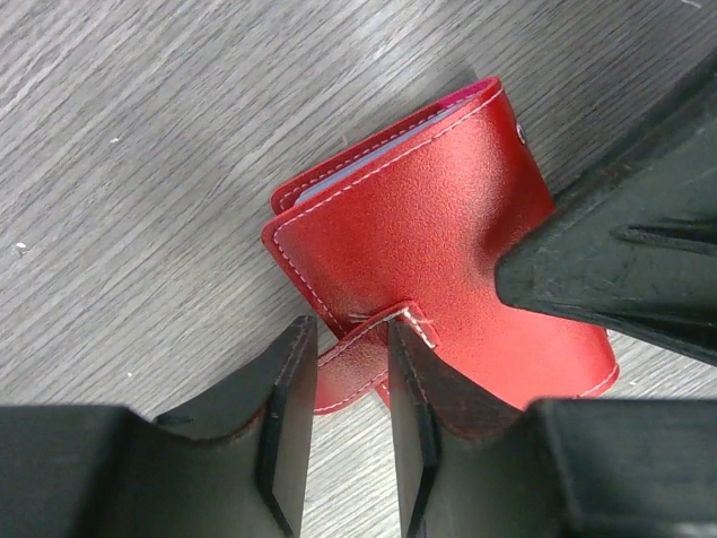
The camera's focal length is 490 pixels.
**Tell me whether the card holder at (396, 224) sits left of the fingers. (Y/N)**
N

